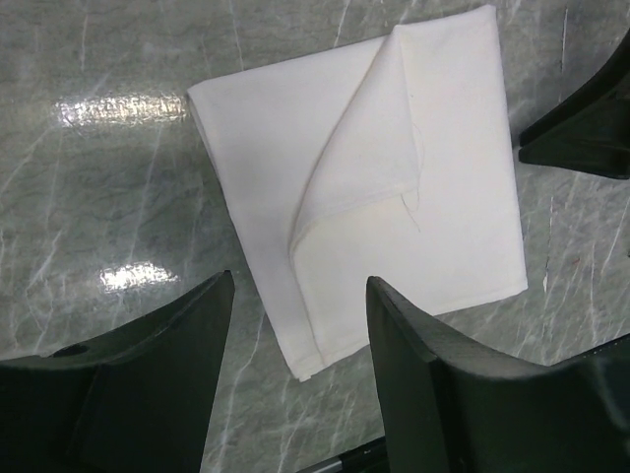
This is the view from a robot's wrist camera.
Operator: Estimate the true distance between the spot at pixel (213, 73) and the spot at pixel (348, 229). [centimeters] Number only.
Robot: 15.3
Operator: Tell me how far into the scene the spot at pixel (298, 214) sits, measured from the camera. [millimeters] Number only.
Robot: 298
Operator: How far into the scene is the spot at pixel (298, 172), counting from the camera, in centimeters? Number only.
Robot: 29.1
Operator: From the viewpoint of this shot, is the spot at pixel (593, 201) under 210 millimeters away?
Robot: nope
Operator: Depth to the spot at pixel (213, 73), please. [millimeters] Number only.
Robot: 253
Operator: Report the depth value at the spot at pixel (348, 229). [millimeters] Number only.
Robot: 318
